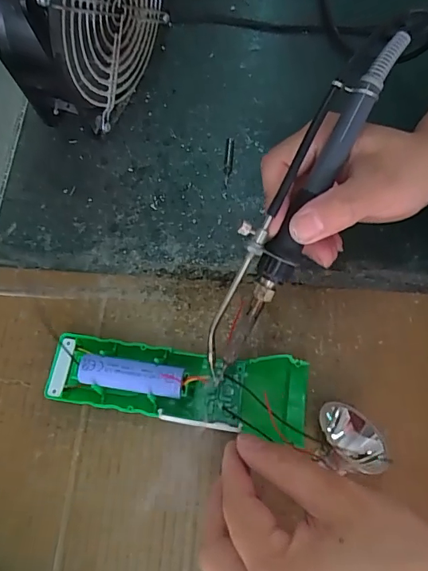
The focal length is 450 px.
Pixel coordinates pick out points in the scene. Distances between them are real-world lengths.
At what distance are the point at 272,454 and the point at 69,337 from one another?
0.146 m

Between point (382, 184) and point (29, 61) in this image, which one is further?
point (29, 61)

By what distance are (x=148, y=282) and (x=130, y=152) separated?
10.9 cm

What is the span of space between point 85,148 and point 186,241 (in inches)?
4.46

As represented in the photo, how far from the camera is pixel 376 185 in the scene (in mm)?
232

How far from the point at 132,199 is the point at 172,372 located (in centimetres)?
14.0

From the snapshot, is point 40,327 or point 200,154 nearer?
point 40,327

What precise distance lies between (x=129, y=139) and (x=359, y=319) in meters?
0.220

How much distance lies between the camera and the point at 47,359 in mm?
303

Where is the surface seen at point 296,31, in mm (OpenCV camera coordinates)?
(71, -220, 369)

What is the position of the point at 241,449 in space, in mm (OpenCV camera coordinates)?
(14, 81, 236)

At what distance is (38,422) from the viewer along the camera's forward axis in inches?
11.56

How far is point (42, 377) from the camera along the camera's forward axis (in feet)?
0.984

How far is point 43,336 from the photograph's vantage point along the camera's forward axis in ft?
1.006

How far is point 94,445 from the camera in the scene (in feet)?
0.943

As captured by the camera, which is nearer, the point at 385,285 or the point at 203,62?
the point at 385,285

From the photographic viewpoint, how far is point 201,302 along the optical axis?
314 millimetres

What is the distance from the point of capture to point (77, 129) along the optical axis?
34.5cm

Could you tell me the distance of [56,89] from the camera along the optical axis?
0.294 m

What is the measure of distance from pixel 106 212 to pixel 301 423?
20.0 cm

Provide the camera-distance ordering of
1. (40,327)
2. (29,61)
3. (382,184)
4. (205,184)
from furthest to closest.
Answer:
(205,184), (40,327), (29,61), (382,184)

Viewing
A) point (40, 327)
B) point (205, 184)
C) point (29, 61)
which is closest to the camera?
point (29, 61)

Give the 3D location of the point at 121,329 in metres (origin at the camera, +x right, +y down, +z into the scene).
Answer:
(-0.064, 0.029, 0.311)
